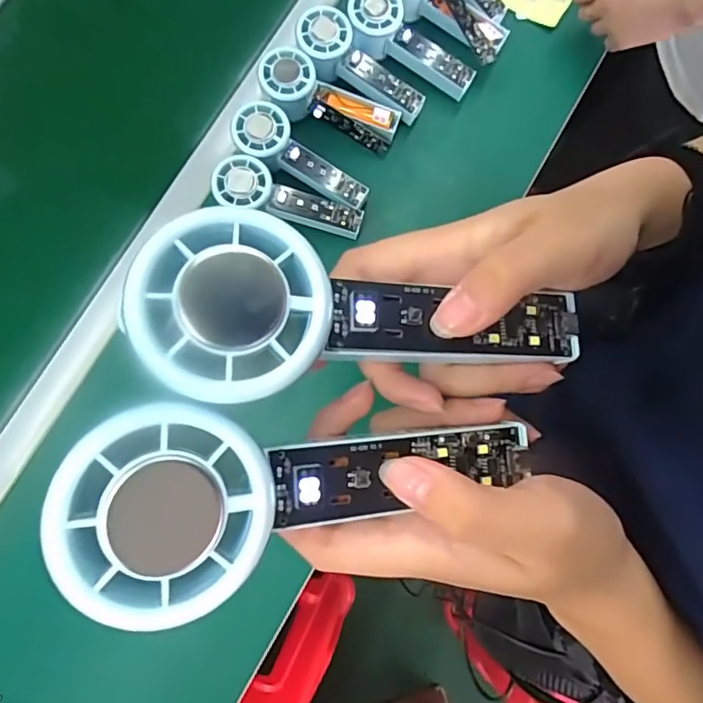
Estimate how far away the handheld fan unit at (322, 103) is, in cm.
57.0
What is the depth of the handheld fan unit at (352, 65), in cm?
58.4
